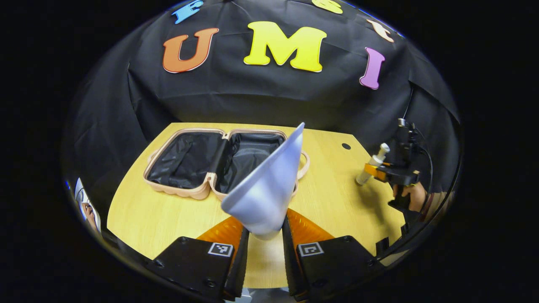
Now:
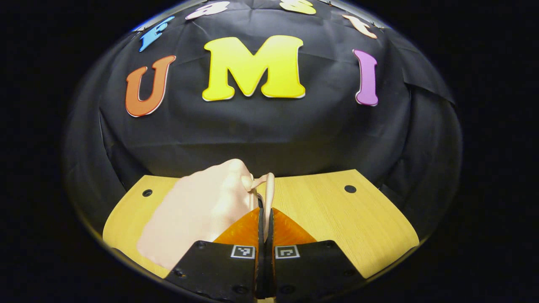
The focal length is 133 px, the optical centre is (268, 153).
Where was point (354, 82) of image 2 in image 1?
[361, 69]
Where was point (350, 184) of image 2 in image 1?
[346, 143]
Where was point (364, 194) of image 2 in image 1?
[356, 152]
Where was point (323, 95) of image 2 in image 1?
[335, 73]
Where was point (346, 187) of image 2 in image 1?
[343, 144]
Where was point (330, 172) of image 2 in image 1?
[331, 131]
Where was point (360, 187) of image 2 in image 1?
[354, 147]
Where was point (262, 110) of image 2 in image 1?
[288, 76]
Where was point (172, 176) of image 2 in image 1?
[203, 121]
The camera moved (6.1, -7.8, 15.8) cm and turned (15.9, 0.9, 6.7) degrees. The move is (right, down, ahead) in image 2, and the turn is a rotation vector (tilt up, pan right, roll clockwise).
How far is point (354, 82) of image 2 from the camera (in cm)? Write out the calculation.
Match in image 1: (361, 69)
Lens distortion: too large to triangulate
Estimated depth ≈ 35.3 cm
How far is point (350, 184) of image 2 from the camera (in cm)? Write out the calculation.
Match in image 1: (346, 143)
Lens distortion: too large to triangulate
Estimated depth ≈ 45.4 cm
